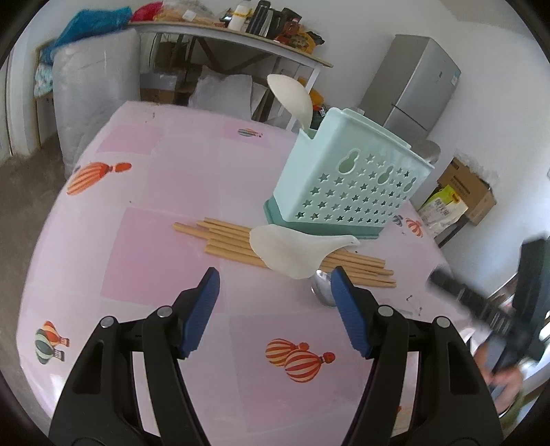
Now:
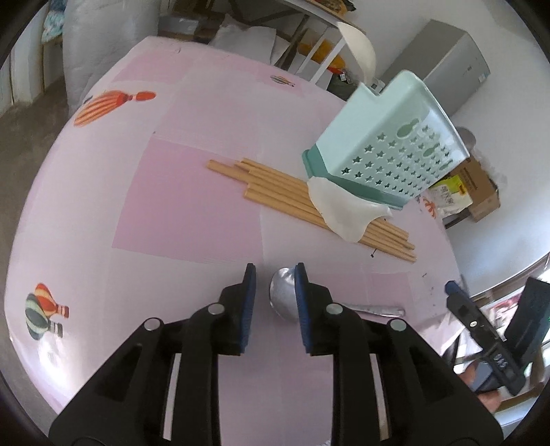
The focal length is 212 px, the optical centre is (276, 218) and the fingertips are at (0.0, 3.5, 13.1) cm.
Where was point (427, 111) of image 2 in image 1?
[366, 140]
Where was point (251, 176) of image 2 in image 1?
[210, 233]
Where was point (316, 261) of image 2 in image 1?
[272, 303]
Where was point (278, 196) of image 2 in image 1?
[234, 248]
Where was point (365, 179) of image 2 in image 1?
[324, 218]
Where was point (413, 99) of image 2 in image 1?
[346, 133]
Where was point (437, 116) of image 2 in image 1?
[381, 142]
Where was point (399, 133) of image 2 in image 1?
[341, 170]
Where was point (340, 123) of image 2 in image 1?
[288, 171]
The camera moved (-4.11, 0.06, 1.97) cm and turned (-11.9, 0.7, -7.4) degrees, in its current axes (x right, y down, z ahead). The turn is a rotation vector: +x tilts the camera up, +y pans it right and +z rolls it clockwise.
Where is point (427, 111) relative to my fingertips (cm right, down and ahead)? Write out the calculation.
Match in image 1: (366, 140)
Lens distortion: too large to triangulate
Estimated depth ≈ 12.3 cm
Right of the camera ≈ 12.3 cm
Down from the camera ≈ -8.8 cm
Offset = (right, down, depth) - fingertips = (12.3, -8.8, 12.3) - (0.0, 3.5, 13.1) = (12.3, -12.3, -0.8) cm
Between the fingers? no
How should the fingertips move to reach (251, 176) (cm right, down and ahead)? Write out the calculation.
Match in image 1: (210, 233)
Lens distortion: small
Corrected for the turn = (210, 233) rotated by (11.9, -0.7, 7.4) degrees = (208, 180)
Parallax in x = 208 - 251 = -43 px
Pixels from centre = 208 - 276 = -68 px
Depth = (focal length * move right - pixels from centre * move ahead) / parallax = (212 * (-4.11) - (-68) * 1.97) / (-43) = (-871.32 - (-133.96)) / (-43) = -737.36 / (-43) = 17.1 cm
Right of the camera = (x - centre x) * depth / focal length = (251 - 276) * 17.1 / 212 = -2.0 cm
Down from the camera = (y - centre y) * depth / focal length = (176 - 218) * 17.1 / 212 = -3.4 cm
Offset = (right, down, depth) - fingertips = (-2.0, -3.4, 17.1) - (0.0, 3.5, 13.1) = (-2.0, -6.9, 4.0) cm
Between the fingers? no
